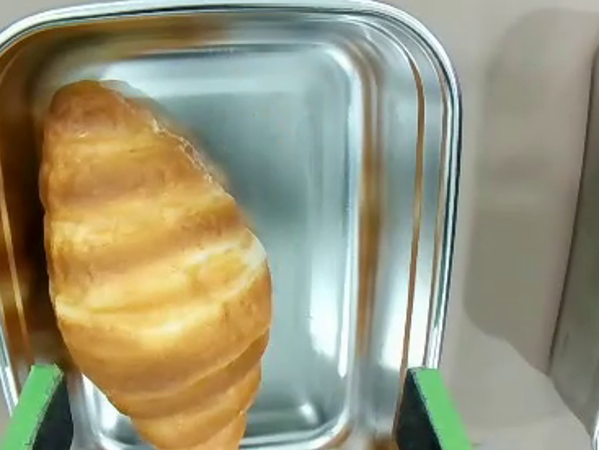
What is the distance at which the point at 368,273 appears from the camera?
0.211 meters

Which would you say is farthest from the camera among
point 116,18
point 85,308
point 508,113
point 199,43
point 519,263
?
point 519,263

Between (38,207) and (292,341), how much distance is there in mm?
107

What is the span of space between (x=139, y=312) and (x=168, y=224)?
2.6 centimetres

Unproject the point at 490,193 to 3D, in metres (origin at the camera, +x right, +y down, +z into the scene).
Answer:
(0.075, -0.012, 0.223)

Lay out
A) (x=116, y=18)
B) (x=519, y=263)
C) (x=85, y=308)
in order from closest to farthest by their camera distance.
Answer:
(x=116, y=18), (x=85, y=308), (x=519, y=263)

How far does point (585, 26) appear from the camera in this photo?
20.9 cm

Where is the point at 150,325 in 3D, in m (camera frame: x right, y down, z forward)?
(-0.041, 0.028, 0.161)

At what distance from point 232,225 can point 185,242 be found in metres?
0.016

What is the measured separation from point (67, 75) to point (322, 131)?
87 millimetres

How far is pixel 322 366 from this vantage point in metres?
0.231

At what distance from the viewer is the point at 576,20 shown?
207 mm

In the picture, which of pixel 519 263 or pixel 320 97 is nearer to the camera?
pixel 320 97

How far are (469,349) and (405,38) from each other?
149mm

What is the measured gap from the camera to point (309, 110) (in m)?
0.198

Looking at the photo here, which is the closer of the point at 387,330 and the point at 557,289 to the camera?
the point at 387,330

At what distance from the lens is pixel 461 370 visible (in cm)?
24.8

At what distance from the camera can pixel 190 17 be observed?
14.1cm

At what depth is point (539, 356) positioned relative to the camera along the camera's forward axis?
0.838ft

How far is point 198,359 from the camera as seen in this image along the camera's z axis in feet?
0.555

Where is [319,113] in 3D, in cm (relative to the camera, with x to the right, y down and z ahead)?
(0.7, -3.8, 19.8)

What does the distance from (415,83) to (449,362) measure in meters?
0.134

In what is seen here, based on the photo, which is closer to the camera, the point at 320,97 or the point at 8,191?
the point at 8,191
